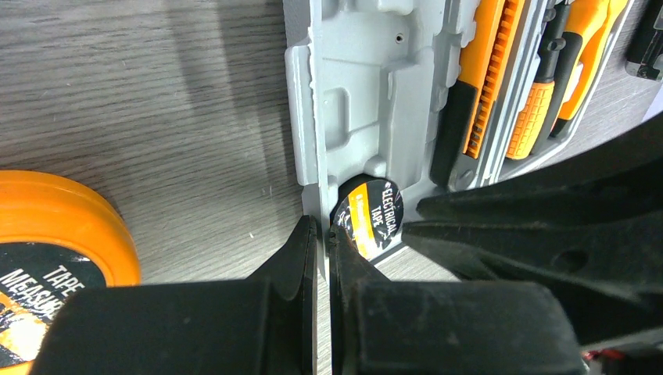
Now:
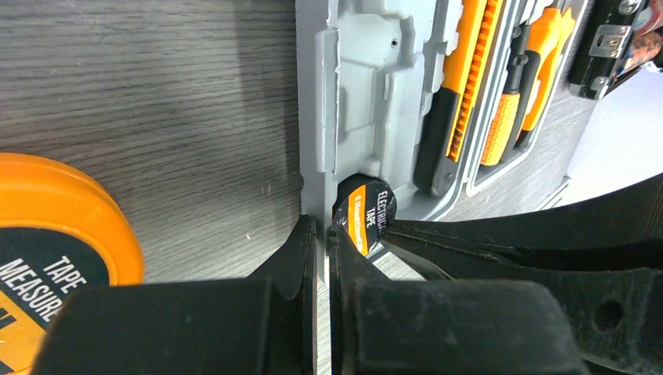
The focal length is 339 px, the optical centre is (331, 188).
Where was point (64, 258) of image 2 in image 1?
[61, 267]
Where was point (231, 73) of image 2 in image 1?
[223, 81]
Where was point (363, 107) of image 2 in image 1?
[366, 107]
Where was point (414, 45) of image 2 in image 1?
[422, 40]
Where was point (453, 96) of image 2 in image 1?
[470, 90]
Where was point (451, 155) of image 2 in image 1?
[470, 152]
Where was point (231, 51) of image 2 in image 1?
[222, 59]
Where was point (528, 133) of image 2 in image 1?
[567, 122]
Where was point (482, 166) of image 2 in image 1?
[508, 159]
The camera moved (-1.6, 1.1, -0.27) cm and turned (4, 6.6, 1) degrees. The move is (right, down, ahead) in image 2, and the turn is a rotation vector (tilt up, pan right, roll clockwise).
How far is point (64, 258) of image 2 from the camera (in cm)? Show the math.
Same point in image 1: (61, 267)
Lens distortion: small
With the camera's turn undone = (61, 267) rotated by (-4, -6.6, -1) degrees = (-15, 308)
Parallax in x = -15 - 64 = -79 px
Pixels from centre = -15 - 331 = -346 px
Depth = (focal length · move right - pixels from centre · move ahead) / parallax = (339 · (-1.6) - (-346) · (-0.27)) / (-79) = (-542.4 - 93.42) / (-79) = -635.82 / (-79) = 8.0 cm
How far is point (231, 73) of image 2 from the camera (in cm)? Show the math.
Same point in image 1: (223, 81)
Lens distortion: small
With the camera's turn undone = (223, 81) rotated by (-4, -6.6, -1) degrees = (179, 105)
Parallax in x = 179 - 231 = -52 px
Pixels from centre = 179 - 331 = -152 px
Depth = (focal length · move right - pixels from centre · move ahead) / parallax = (339 · (-1.6) - (-152) · (-0.27)) / (-52) = (-542.4 - 41.04) / (-52) = -583.44 / (-52) = 11.2 cm
